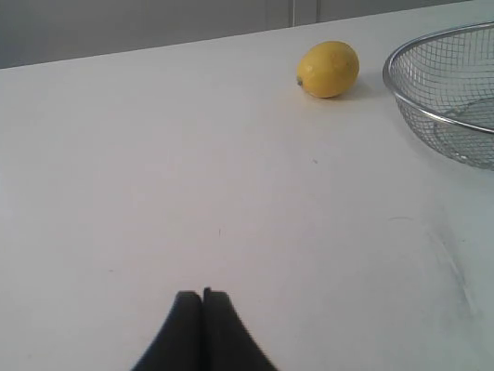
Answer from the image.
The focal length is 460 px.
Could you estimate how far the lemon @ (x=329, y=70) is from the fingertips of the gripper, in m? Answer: ~0.403 m.
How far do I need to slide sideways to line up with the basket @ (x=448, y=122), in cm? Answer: 17.6 cm right.
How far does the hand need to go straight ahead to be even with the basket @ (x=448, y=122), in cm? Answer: ~22.3 cm.
